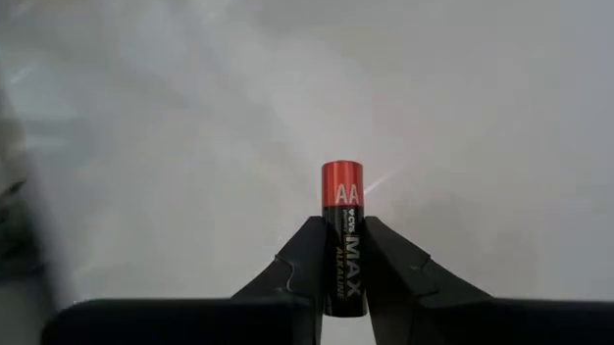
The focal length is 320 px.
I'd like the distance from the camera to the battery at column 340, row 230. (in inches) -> That's 3.6 in.
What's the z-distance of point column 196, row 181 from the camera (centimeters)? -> 27.3 cm.
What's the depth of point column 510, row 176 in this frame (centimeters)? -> About 18.1 cm.
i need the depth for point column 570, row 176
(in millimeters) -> 169 mm from the camera.
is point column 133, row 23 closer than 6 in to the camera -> no
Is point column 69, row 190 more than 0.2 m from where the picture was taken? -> yes
